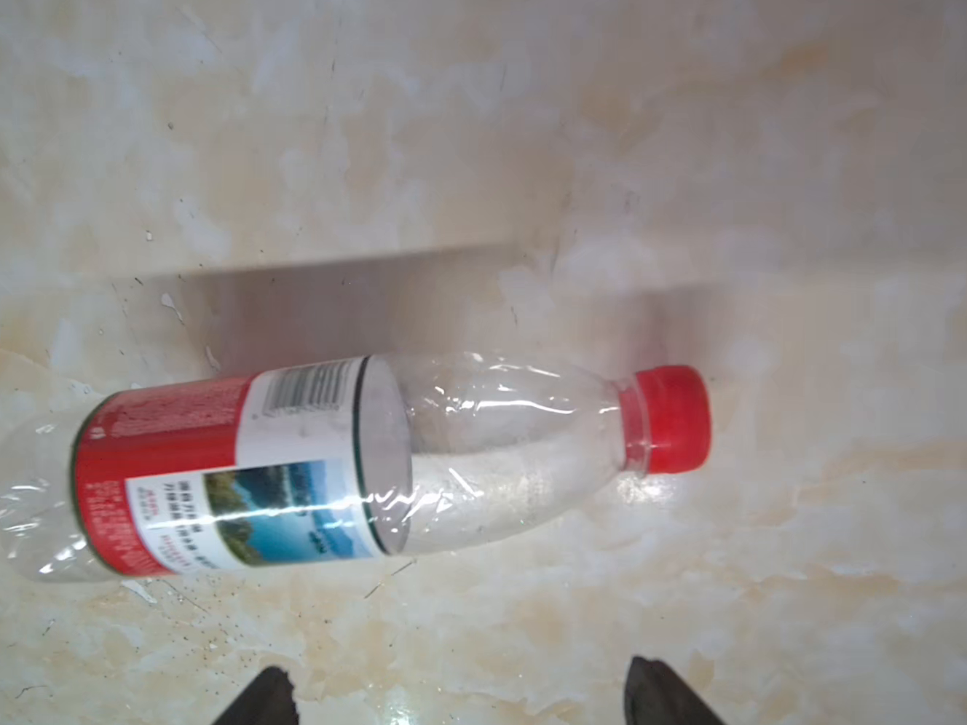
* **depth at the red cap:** 14.5 centimetres
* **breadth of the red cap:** 1.9 centimetres
